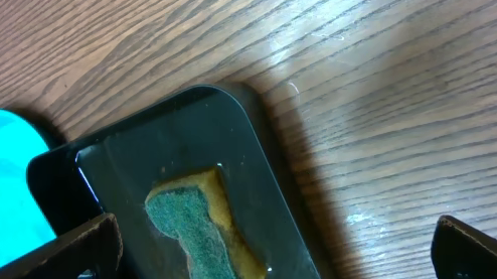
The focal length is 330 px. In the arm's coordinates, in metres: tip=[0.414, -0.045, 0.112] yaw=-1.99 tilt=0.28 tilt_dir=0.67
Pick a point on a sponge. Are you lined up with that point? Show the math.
Sponge: pixel (187, 203)
Spot straight below the gripper: (323, 113)
Offset right in the image ≈ -0.082 m
Offset up in the image ≈ -0.059 m
Image right, in the arm's axes = (cos(yaw), sin(yaw)) = (cos(-1.99), sin(-1.99)) = (-0.407, -0.913)
Image up, in the arm's axes = (-sin(yaw), cos(yaw)) = (0.913, -0.407)
Move = offset right × image right + offset up × image up = -0.082 × (-0.407, -0.913) + (-0.059) × (0.913, -0.407) = (-0.020, 0.099) m
Goal = tip + move = (0.414, -0.045) + (-0.020, 0.099) = (0.394, 0.054) m
Distance to move = √((-0.020)² + 0.099²) = 0.101 m
Lined up (within 0.02 m)? 0.101 ≥ 0.02, so no
